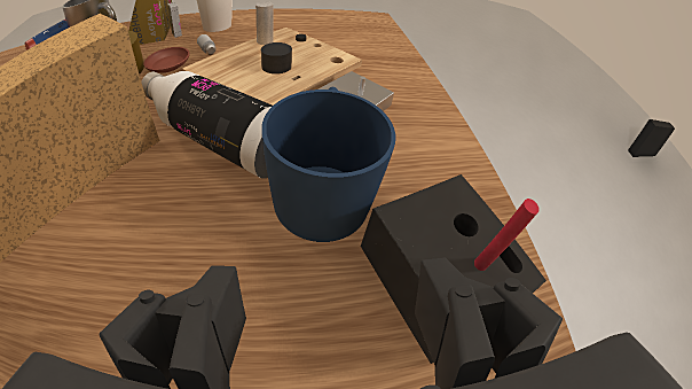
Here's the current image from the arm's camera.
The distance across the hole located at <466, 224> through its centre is 0.019 metres.
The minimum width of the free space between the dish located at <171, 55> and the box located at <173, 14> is 0.064 metres.
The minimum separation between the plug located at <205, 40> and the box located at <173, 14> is 0.062 metres.
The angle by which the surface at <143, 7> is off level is 90 degrees.
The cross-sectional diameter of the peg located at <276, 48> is 0.039 metres.
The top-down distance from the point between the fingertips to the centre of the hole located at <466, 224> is 0.121 metres.
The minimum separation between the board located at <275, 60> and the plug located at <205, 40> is 0.013 metres.
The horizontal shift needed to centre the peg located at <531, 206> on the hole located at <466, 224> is 0.030 metres.
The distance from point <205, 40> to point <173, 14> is 0.099 metres.
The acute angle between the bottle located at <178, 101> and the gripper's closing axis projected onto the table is 32 degrees.
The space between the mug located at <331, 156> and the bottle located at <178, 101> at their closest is 0.006 metres.
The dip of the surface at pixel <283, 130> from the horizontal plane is 87 degrees.
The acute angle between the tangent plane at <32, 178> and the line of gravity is 0 degrees.
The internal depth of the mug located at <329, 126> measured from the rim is 0.078 metres.
